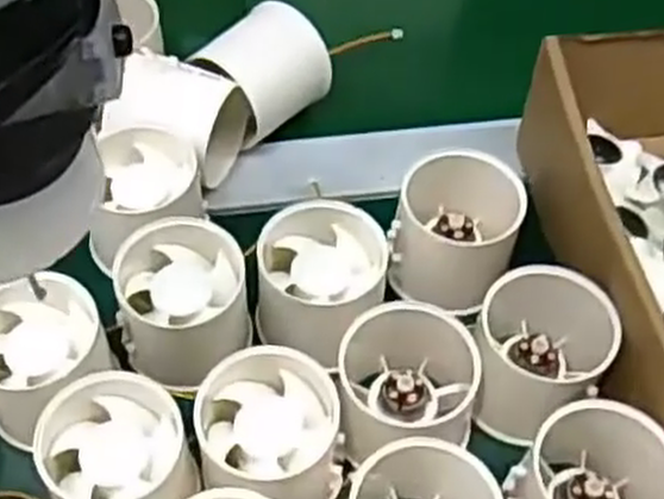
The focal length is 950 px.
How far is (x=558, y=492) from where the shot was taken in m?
0.35

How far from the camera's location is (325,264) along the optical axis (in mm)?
388

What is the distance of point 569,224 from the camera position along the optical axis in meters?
0.41

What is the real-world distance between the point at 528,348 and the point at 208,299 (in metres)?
0.13

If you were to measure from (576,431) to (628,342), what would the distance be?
0.04 meters

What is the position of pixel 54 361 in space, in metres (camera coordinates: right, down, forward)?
(-0.105, 0.042, 0.350)

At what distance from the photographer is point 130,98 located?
0.42m

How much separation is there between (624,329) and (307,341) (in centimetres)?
11.9

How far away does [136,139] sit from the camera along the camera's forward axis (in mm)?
416

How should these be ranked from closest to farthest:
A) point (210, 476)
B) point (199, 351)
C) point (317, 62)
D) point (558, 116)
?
point (210, 476) < point (199, 351) < point (558, 116) < point (317, 62)

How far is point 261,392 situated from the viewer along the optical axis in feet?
1.15

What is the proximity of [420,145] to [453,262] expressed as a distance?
0.256 feet

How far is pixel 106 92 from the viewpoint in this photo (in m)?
0.18

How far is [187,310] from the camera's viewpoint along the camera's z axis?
0.37 m

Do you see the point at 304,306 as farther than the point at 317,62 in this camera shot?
No

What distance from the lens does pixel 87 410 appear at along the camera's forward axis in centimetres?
34.2

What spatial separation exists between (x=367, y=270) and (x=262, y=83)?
4.28 inches

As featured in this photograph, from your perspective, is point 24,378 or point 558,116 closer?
point 24,378

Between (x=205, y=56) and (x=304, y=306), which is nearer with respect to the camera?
(x=304, y=306)

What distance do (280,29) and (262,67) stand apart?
0.03 metres

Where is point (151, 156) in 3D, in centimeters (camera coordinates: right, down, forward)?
(-7.9, -4.1, 41.3)

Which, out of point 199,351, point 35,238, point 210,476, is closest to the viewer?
point 35,238

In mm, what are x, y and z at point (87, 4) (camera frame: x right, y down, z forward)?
(-45, -45, 175)
